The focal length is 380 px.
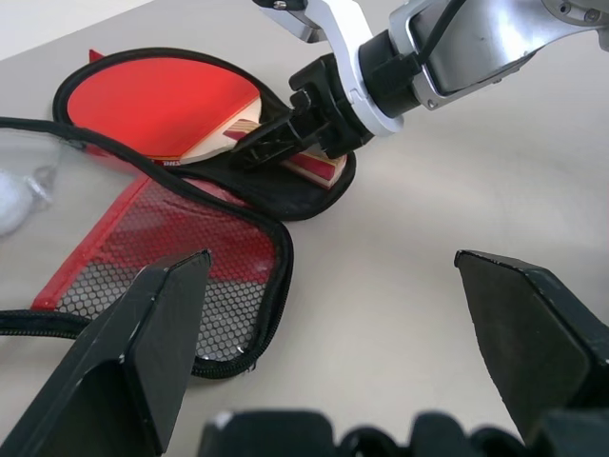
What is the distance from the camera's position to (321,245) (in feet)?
0.827

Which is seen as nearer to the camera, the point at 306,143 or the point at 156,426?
the point at 156,426

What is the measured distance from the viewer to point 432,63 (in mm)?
189

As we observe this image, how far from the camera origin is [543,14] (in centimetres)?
16.6

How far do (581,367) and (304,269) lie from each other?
184 mm

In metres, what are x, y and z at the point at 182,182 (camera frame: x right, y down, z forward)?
(-0.082, -0.033, 0.253)

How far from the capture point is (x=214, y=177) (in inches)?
10.41

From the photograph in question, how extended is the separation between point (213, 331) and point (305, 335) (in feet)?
0.166

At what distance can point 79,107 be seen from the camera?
1.017 feet

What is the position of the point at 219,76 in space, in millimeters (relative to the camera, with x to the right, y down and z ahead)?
(-83, -151, 363)

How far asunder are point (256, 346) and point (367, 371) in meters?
0.061

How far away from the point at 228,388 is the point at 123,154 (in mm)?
182

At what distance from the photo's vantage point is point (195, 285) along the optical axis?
3.62 inches

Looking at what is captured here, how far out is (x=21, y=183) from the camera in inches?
9.44

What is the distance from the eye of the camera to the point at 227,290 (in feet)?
0.715

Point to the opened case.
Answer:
(238, 287)

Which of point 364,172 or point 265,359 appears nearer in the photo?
point 265,359

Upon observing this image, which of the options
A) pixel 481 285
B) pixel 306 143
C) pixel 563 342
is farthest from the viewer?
pixel 306 143
